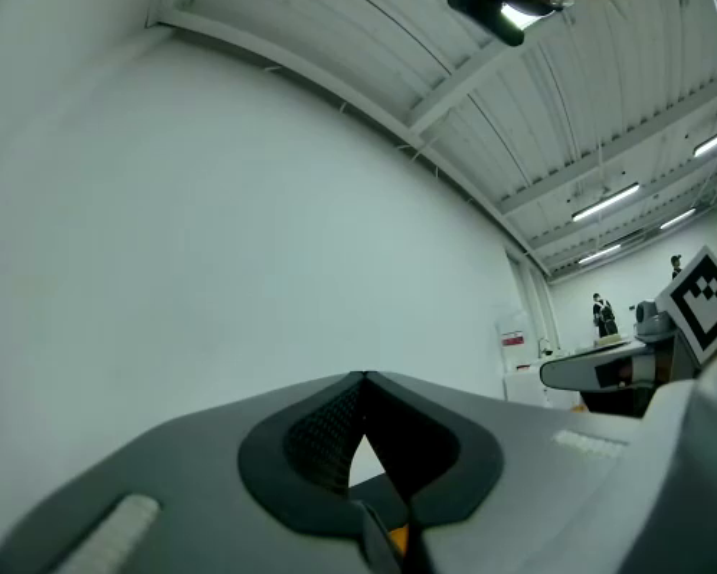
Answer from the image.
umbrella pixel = can't see any umbrella
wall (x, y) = [183, 196]
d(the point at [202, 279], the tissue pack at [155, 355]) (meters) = not in frame
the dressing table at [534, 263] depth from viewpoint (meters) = not visible
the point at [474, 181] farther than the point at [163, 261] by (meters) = 1.582
